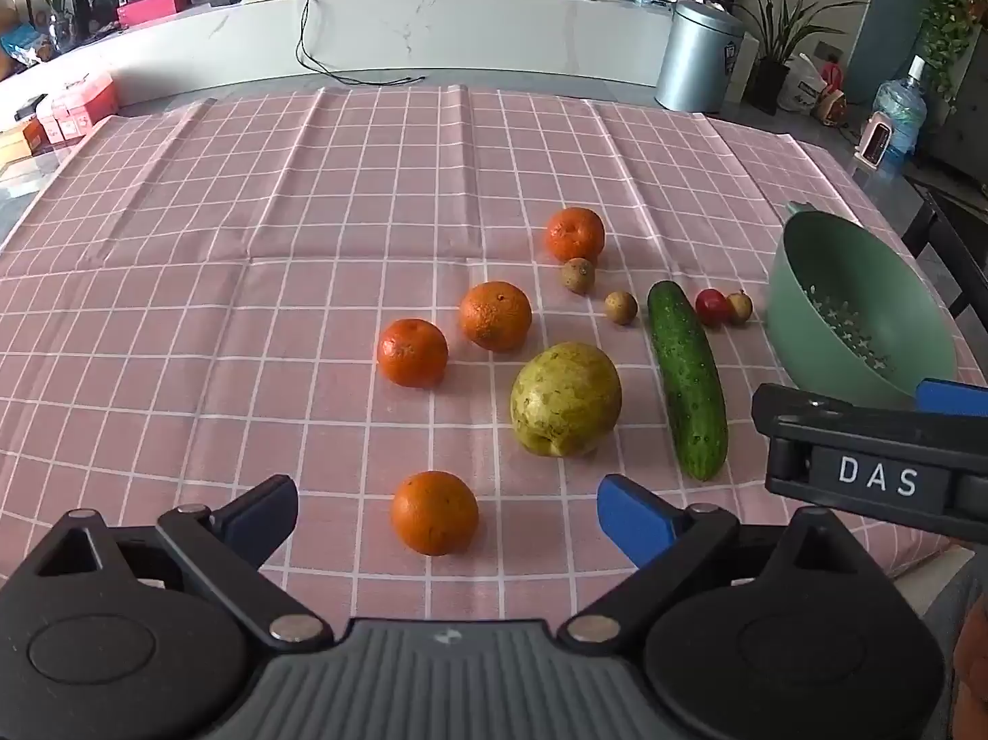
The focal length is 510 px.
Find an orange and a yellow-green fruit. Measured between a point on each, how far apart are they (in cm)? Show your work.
Orange: at (434, 508), depth ≈ 24.3 cm
Yellow-green fruit: at (566, 395), depth ≈ 25.6 cm
Difference in the image plane ≈ 8.7 cm
Depth difference = 25.6 - 24.3 = 1.3 cm
Total distance = sqrt(difference in the image plane^2 + depth difference^2) = sqrt(8.7^2 + 1.3^2) = 8.8 cm
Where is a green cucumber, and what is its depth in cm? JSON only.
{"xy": [691, 386], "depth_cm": 29.2}
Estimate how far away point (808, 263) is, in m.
0.373
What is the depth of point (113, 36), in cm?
130.3
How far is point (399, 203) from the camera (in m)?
0.437
